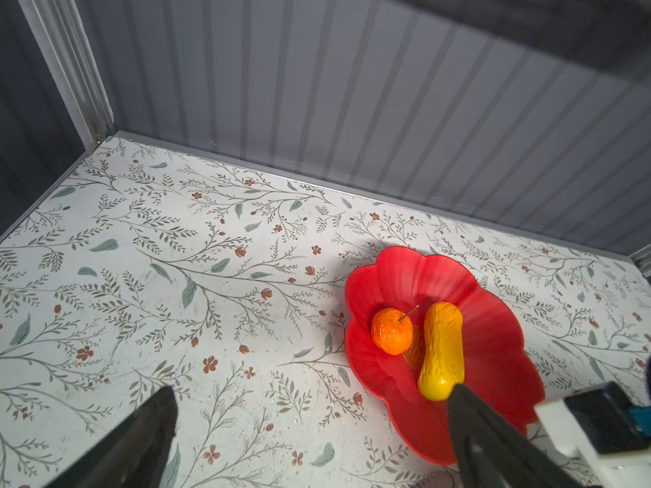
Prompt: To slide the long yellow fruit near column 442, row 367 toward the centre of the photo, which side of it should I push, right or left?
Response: Right.

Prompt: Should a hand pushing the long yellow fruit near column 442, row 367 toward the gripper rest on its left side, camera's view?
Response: No.

